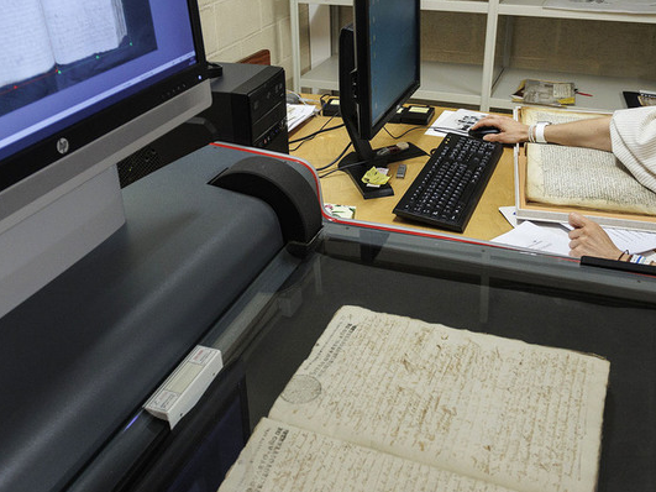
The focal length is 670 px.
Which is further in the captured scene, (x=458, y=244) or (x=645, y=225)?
(x=645, y=225)

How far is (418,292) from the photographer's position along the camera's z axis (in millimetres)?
775

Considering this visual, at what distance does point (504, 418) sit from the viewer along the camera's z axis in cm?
60

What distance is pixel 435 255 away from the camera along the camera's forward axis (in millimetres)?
822

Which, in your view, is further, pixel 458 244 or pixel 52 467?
pixel 458 244

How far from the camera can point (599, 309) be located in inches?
29.2

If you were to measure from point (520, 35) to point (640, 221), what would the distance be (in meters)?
1.72

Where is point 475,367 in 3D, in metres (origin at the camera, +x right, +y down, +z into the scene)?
(0.14, 0.12, 0.66)

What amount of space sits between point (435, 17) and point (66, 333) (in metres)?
2.66

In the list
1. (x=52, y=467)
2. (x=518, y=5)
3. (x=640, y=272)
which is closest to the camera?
(x=52, y=467)

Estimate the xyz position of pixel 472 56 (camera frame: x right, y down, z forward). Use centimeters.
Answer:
(64, -84, 292)

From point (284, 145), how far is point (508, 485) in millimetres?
1151

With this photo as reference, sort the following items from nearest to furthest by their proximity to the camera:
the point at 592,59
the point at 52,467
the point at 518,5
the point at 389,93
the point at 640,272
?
the point at 52,467
the point at 640,272
the point at 389,93
the point at 518,5
the point at 592,59

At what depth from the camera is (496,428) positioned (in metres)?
0.59

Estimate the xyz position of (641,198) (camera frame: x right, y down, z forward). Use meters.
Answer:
(0.66, -0.10, 1.41)

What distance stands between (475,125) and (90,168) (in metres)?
1.35

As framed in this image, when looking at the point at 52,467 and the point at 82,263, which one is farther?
the point at 82,263

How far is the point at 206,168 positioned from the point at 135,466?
1.38ft

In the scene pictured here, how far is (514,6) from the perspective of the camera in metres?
2.31

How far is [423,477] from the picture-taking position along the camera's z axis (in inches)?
21.3

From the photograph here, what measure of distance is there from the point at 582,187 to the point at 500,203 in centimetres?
18

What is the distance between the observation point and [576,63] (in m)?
2.78

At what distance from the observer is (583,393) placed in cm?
62
